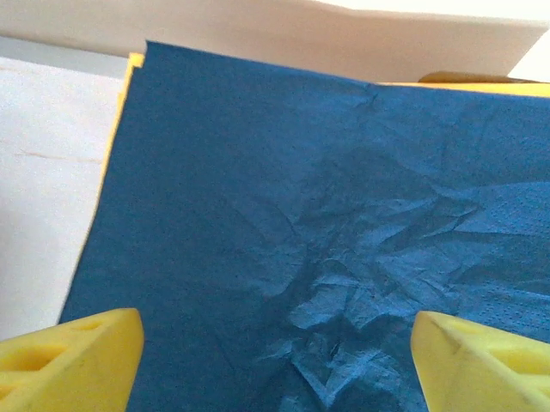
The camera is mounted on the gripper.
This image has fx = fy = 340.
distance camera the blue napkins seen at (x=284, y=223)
5.4 in
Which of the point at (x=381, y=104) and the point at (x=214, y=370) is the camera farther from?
The point at (x=381, y=104)
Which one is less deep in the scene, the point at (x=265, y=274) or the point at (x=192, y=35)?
The point at (x=265, y=274)
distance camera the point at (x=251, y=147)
5.7 in
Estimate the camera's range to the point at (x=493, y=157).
5.3 in
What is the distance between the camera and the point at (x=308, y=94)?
5.9 in
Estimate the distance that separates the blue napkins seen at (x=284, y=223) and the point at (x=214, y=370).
2.4 in
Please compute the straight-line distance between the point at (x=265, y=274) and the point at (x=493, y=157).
4.1 in
